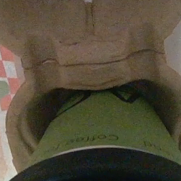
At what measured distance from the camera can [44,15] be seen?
150 millimetres

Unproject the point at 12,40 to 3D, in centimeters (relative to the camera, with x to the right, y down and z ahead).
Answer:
(-3.9, -2.5, 14.3)

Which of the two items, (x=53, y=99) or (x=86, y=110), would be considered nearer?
(x=86, y=110)

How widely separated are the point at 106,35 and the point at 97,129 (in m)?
0.06

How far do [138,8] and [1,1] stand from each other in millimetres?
67

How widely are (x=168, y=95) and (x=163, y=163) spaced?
0.07 meters

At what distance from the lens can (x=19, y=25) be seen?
0.471 ft

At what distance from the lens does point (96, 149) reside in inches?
3.44

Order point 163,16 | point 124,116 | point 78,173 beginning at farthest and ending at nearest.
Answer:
point 163,16 > point 124,116 > point 78,173

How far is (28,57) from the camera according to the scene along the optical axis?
0.479 feet

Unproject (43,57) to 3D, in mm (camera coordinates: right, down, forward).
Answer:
(-24, -17, 145)

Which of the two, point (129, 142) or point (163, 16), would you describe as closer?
point (129, 142)

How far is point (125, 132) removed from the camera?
3.94 inches

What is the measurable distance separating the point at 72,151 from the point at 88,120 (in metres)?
0.03

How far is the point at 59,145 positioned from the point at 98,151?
1.8 centimetres

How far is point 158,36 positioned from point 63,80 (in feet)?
0.17

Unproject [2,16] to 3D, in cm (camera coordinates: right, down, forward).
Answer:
(-4.3, -3.6, 13.9)

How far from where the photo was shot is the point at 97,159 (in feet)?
0.27

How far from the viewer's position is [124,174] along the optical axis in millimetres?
79

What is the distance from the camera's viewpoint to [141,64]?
0.14 m

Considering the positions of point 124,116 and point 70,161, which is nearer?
point 70,161

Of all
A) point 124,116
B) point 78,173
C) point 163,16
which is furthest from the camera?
point 163,16

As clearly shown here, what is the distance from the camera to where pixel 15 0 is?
0.14 m
